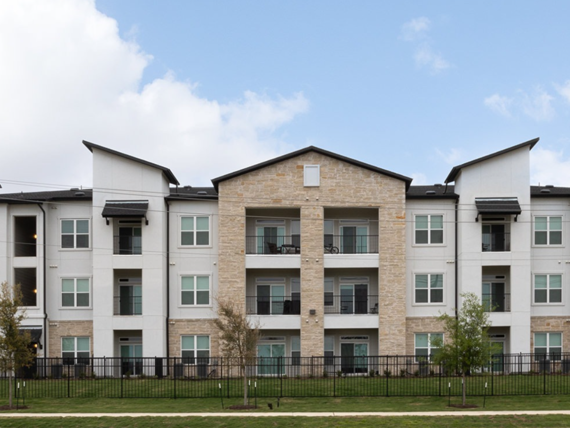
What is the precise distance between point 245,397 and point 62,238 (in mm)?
18593

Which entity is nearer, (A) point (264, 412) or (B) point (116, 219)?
(A) point (264, 412)

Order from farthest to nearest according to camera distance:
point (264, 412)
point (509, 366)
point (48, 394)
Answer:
point (509, 366) → point (48, 394) → point (264, 412)

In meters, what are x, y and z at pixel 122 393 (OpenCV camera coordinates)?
(-6.40, 7.08, 31.35)

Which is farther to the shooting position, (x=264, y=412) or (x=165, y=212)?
(x=165, y=212)

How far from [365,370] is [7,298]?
1744cm

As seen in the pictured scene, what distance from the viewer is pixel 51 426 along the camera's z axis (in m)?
24.8

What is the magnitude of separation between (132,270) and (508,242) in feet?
64.9

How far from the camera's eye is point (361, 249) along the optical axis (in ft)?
138

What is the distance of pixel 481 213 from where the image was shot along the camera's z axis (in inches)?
1556

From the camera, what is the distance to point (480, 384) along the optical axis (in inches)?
1278

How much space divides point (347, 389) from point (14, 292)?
45.3ft

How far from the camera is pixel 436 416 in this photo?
2530cm

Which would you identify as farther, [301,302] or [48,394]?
[301,302]

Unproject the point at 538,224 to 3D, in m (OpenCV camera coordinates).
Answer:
(13.40, 0.54, 41.26)

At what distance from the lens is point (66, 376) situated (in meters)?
37.6

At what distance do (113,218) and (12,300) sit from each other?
37.2 feet

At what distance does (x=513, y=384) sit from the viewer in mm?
33083

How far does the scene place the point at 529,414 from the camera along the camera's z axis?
2513 centimetres

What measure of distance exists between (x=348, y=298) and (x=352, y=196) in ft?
19.6

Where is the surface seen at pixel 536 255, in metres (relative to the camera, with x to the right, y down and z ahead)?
(13.28, 2.17, 41.20)

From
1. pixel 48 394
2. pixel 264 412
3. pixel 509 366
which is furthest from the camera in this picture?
pixel 509 366

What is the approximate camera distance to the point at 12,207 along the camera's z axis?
42.1m
